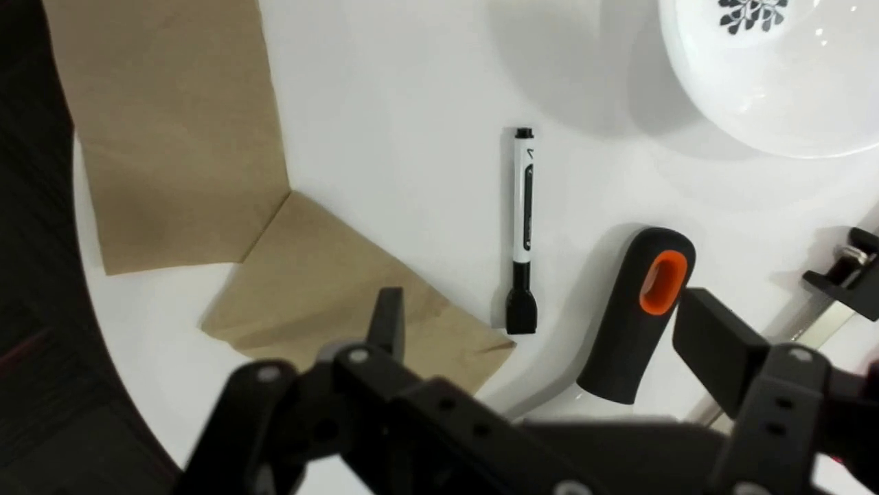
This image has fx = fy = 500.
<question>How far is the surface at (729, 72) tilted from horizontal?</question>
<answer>about 4 deg</answer>
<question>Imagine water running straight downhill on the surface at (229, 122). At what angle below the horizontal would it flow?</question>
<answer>about 5 deg</answer>
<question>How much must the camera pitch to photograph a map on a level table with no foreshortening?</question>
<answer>about 18 deg</answer>
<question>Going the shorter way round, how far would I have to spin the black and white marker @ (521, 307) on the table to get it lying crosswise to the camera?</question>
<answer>about 88 deg</answer>
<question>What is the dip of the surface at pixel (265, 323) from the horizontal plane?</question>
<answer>about 0 deg</answer>
